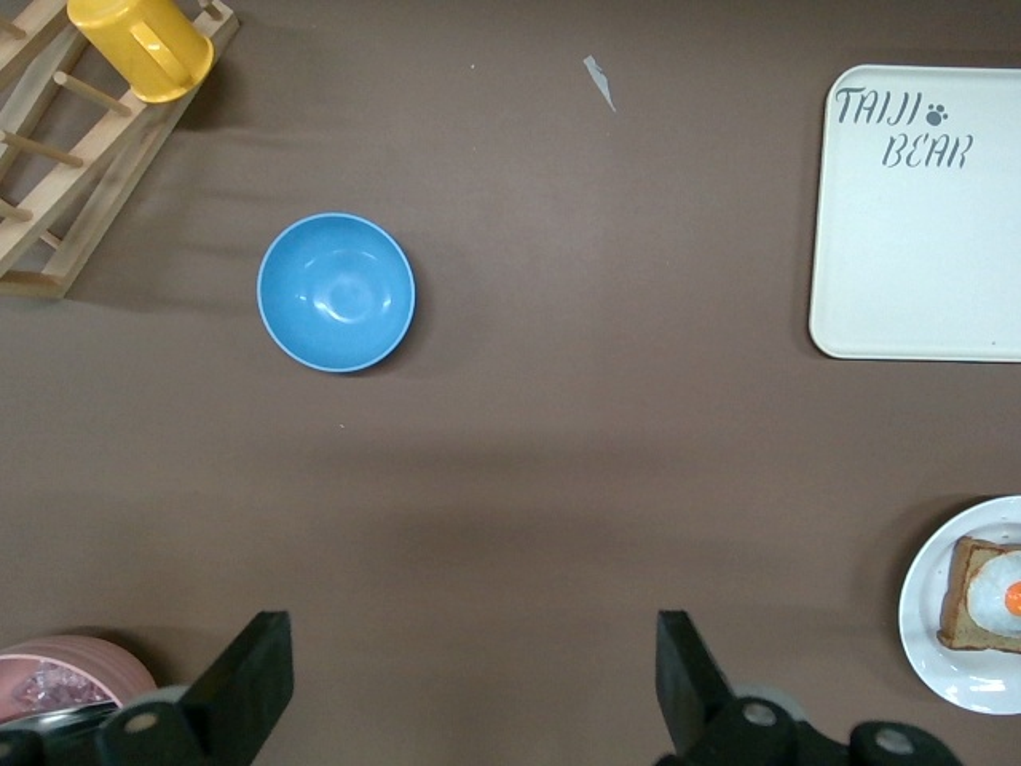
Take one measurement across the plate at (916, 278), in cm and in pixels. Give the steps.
True span ≈ 26.5 cm
Edge pixels: (914, 358), (921, 67)
Span in the image = √((921 - 914)² + (358 - 67)²) = 291 px
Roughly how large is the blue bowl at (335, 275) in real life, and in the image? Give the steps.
True span ≈ 13.6 cm
Edge pixels: (335, 213), (335, 371)
Span in the image = 371 - 213 = 158 px
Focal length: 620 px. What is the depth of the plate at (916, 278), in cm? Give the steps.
Depth = focal length × true span / span in the image = 620 × 26.5 / 291 = 56.5 cm
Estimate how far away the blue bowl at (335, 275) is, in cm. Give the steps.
Depth = focal length × true span / span in the image = 620 × 13.6 / 158 = 53.4 cm
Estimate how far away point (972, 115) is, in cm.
56.3
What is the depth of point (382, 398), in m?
0.59
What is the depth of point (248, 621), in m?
0.61
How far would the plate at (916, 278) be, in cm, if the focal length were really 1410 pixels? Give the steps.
Depth = focal length × true span / span in the image = 1410 × 26.5 / 291 = 128.4 cm
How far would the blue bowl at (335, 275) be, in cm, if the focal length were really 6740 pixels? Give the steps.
Depth = focal length × true span / span in the image = 6740 × 13.6 / 158 = 580.2 cm
